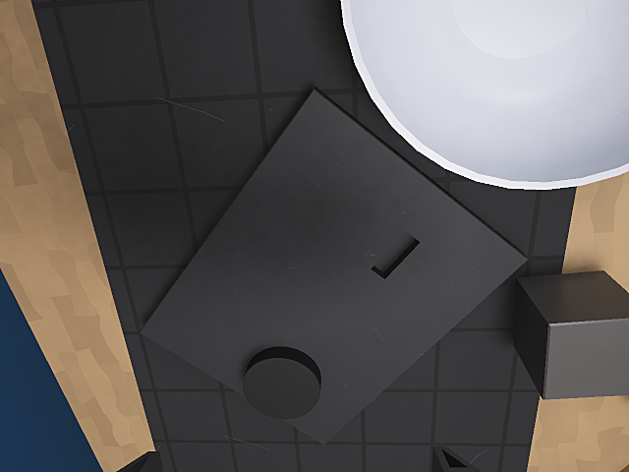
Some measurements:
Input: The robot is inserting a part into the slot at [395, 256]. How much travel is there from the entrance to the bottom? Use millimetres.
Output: About 7 mm.
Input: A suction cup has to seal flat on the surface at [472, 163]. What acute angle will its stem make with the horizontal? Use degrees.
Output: About 16 deg.
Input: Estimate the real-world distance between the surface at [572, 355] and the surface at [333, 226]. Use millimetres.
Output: About 127 mm.
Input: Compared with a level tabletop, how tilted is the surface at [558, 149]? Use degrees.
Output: About 62 deg.
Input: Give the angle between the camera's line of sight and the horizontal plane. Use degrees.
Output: About 66 deg.
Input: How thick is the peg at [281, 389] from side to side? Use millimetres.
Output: About 45 mm.
